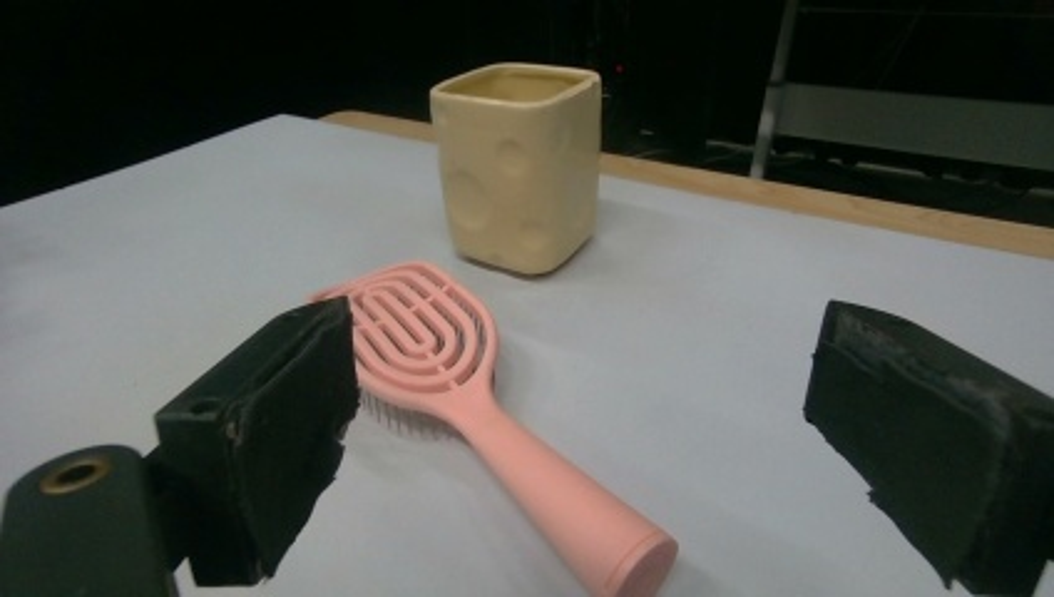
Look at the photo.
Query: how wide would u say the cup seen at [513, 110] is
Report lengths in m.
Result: 0.097
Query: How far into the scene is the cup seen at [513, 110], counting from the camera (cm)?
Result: 28.1
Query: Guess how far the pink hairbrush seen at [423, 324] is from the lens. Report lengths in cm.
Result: 26.2
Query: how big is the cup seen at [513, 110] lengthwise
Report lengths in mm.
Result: 138
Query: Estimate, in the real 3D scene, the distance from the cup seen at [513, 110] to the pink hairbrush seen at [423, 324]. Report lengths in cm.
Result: 12.0
